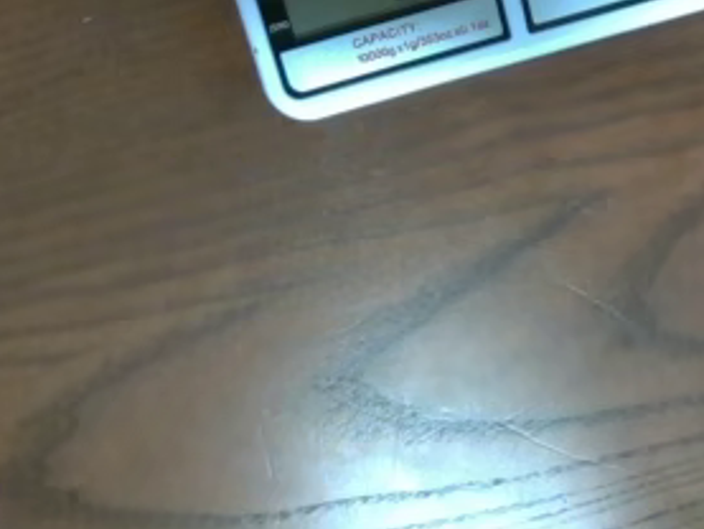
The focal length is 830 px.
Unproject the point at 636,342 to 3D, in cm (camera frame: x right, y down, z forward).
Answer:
(9.4, 2.6, 26.6)

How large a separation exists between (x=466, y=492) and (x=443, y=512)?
0.010m

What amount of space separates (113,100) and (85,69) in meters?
0.012

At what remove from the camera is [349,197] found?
26.3 centimetres

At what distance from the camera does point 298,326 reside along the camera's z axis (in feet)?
0.881

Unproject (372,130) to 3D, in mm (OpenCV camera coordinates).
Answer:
(7, -42, 260)

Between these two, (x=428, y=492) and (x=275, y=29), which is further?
(x=428, y=492)

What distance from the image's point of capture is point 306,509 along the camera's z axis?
10.87 inches

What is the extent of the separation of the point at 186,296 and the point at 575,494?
145 mm

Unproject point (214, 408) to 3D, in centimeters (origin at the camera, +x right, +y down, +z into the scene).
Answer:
(-4.4, 4.7, 27.3)

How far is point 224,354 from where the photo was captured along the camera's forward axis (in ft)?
0.888

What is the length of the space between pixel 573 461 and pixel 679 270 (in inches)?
2.85

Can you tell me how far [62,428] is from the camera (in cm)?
27.5

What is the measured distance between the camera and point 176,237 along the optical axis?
0.873 feet

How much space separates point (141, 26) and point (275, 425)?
5.20 inches

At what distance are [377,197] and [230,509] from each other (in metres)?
0.115

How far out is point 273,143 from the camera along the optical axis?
0.858ft

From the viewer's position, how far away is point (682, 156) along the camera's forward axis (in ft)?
0.847

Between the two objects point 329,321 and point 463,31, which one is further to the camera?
point 329,321

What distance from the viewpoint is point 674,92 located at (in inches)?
10.07

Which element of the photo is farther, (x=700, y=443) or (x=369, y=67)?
(x=700, y=443)
